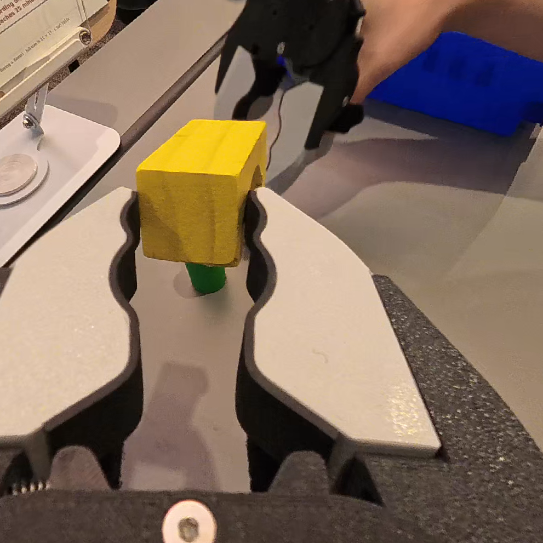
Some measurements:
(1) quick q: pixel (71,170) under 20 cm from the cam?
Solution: No.
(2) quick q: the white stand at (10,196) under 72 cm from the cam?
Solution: Yes.
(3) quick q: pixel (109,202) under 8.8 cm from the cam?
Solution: No.
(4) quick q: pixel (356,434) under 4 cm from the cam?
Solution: No.
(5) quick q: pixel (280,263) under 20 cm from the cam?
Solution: Yes.
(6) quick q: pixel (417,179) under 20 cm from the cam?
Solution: No.
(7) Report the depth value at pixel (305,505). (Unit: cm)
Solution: Estimated at 5.7 cm.
